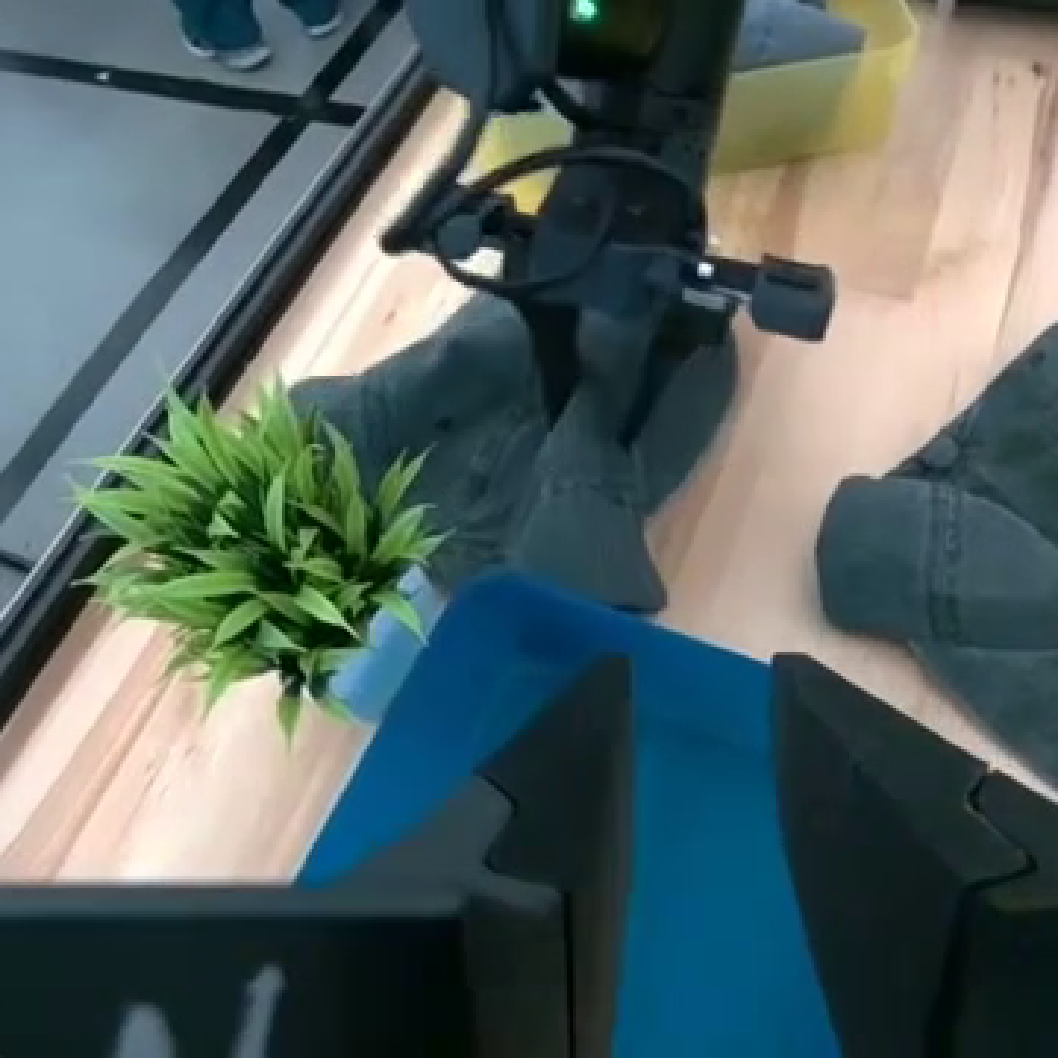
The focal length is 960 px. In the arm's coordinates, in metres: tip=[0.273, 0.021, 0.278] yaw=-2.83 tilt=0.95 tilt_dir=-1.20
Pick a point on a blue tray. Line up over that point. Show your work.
Blue tray: at (718, 997)
Going straight down, the gripper lands at: (721, 1041)
Error right in the image: about 0.000 m
Error up in the image: about 0.015 m
Image right, in the arm's axes = (cos(yaw), sin(yaw)) = (cos(-2.83), sin(-2.83)) = (-0.952, -0.307)
Image up, in the arm's axes = (-sin(yaw), cos(yaw)) = (0.307, -0.952)
Move = error right * image right + error up * image up = 0.000 * (-0.952, -0.307) + 0.015 * (0.307, -0.952) = (0.005, -0.014) m
Target = tip + move = (0.273, 0.021) + (0.005, -0.014) = (0.278, 0.007) m
Distance to move = sqrt(0.005^2 + (-0.014)^2) = 0.015 m
Lined up already (within 0.02 m)? 0.015 < 0.02, so yes
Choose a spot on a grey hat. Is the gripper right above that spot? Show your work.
Grey hat: at (542, 495)
Going straight down, the gripper lands at: (721, 1041)
Error right in the image: about -0.068 m
Error up in the image: about 0.216 m
Image right, in the arm's axes = (cos(yaw), sin(yaw)) = (cos(-2.83), sin(-2.83)) = (-0.952, -0.307)
Image up, in the arm's axes = (-sin(yaw), cos(yaw)) = (0.307, -0.952)
Move = error right * image right + error up * image up = -0.068 * (-0.952, -0.307) + 0.216 * (0.307, -0.952) = (0.131, -0.185) m
Target = tip + move = (0.273, 0.021) + (0.131, -0.185) = (0.404, -0.164) m
Distance to move = sqrt(0.131^2 + (-0.185)^2) = 0.227 m
Lined up (within 0.02 m)? 0.227 >= 0.02, so no
